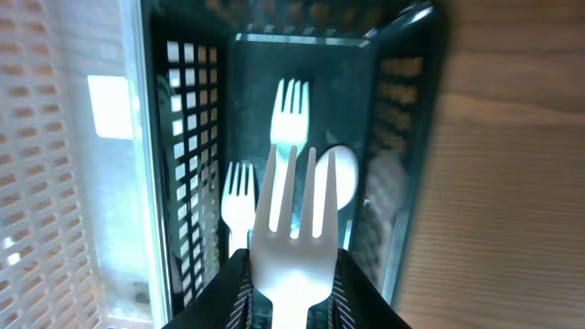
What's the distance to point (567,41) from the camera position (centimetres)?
18.4 cm or so.
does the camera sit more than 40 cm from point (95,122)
No.
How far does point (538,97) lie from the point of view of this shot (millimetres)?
195 mm or so.
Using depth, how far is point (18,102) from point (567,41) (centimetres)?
Just about 34.3 cm.
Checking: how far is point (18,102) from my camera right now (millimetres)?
About 182 mm from the camera.
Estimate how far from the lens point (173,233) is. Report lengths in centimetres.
Point (173,233) sits about 16.0 cm away.
